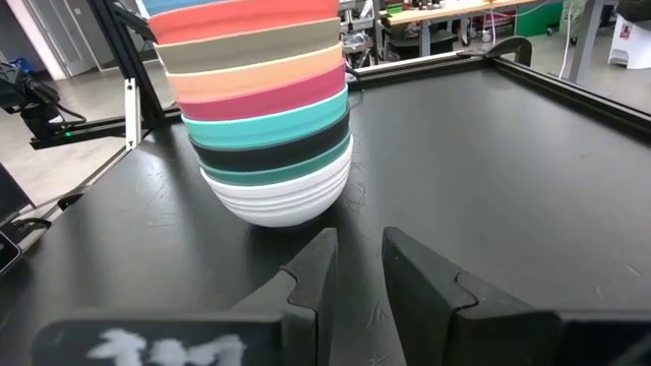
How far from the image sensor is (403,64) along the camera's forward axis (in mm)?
752

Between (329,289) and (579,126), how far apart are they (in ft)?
1.567

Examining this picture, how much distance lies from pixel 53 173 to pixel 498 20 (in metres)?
4.810

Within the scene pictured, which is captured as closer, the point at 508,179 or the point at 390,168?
the point at 508,179

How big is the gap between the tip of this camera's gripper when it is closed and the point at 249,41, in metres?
0.156

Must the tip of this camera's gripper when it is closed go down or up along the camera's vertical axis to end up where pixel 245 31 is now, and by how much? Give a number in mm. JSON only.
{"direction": "up", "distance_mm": 114}

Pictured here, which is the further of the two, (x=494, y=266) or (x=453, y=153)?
(x=453, y=153)

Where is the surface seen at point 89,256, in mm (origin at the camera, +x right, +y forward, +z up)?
(-261, 355, -80)

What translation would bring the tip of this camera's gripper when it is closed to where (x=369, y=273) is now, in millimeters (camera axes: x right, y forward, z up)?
(25, 164, -57)

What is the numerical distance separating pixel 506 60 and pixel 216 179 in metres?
0.648

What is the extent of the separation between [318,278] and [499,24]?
4.501 meters

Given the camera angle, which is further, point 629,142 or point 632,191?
point 629,142

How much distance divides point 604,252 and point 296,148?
0.251 m

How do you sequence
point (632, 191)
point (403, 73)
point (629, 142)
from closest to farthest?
point (632, 191) → point (629, 142) → point (403, 73)

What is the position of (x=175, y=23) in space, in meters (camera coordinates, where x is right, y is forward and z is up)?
(-0.096, 0.205, 0.101)

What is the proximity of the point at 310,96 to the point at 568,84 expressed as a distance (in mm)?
470

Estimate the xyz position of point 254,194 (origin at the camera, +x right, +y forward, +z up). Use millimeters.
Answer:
(-58, 264, -9)

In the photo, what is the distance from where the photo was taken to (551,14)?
372.0 cm

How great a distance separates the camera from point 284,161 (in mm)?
251

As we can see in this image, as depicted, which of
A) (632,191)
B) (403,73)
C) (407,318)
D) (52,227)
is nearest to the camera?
(407,318)

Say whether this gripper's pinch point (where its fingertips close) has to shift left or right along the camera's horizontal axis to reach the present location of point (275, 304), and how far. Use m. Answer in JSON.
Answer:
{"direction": "left", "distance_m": 0.020}

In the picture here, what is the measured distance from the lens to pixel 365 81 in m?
0.708

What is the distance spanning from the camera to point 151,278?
1.021 ft

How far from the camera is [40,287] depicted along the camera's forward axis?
12.82 inches

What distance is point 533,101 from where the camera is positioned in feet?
1.650

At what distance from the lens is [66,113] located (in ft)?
2.430

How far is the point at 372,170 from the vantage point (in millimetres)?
413
